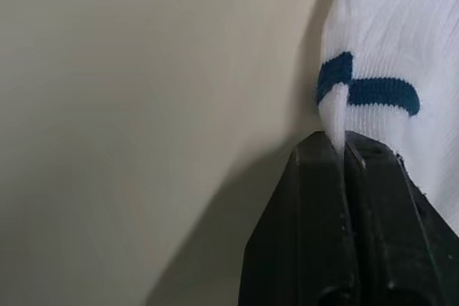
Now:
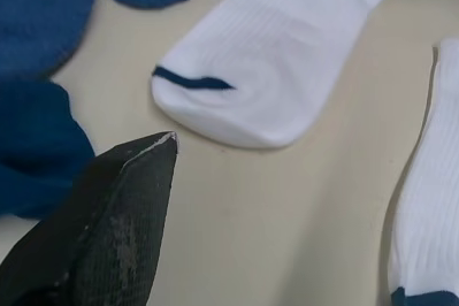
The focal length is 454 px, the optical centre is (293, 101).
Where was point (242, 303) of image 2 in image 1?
[33, 6]
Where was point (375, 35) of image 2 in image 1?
out of view
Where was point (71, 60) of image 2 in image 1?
out of view
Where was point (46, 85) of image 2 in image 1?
out of view
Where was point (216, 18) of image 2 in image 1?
out of view
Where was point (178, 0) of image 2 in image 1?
out of view
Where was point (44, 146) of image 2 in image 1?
out of view
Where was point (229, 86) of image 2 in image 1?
out of view
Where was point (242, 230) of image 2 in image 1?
out of view
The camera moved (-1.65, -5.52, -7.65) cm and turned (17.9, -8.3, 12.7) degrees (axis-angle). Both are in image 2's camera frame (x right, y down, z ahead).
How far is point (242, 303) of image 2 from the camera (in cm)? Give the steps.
Same point in image 1: (33, 6)
Lens distortion: small
Without the rotation = (33, 6) rotated by (-17.9, 8.3, -12.7) degrees = (115, 199)
Disparity in x = 115 − 242 = -127 px
Pixels from centre = 115 − 293 = -178 px
Depth = (focal length × move right − pixels from centre × move ahead) ÷ disparity = (454 × (-1.65) − (-178) × (-7.65)) ÷ (-127) = (-749.1 − 1361.7) ÷ (-127) = -2110.8 ÷ (-127) = 16.6 cm
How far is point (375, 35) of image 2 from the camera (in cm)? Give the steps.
Same point in image 1: out of view, so can't triangulate
Depth by eye ≈ 28.2 cm
